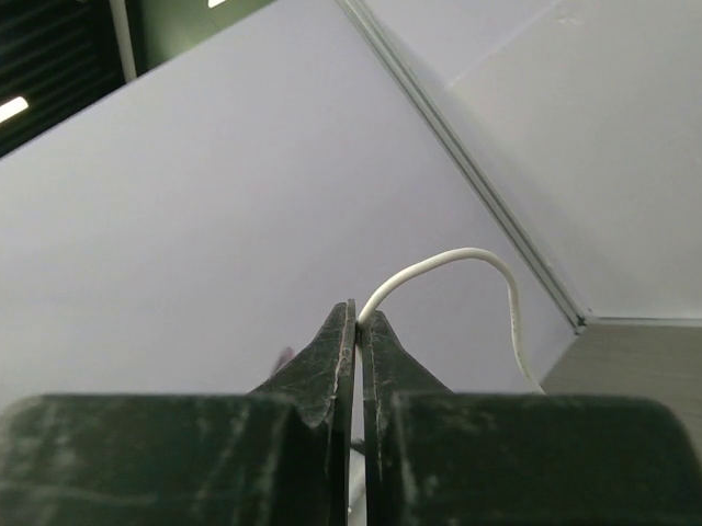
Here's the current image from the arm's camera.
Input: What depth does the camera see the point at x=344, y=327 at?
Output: It's 121 millimetres away.
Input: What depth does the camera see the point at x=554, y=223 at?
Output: It's 946 millimetres away.
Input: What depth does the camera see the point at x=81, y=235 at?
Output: It's 772 millimetres away.
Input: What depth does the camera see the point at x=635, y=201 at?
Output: It's 770 millimetres away.
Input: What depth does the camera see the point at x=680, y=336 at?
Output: It's 798 millimetres away.
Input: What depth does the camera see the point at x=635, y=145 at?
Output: It's 708 millimetres away.
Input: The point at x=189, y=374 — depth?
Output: I'd estimate 810 millimetres.
